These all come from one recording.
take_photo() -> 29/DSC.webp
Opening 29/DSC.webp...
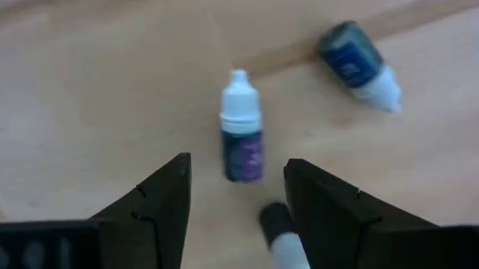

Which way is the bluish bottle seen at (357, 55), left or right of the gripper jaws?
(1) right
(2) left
1
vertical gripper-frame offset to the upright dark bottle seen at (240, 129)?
Up 1.2 cm
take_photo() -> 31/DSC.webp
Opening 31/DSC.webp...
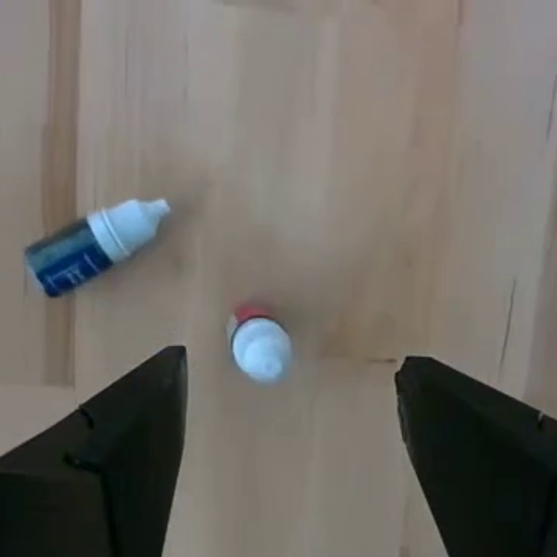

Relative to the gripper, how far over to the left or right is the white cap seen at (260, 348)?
Left 0.8 cm
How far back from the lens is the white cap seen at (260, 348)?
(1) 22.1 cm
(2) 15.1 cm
2
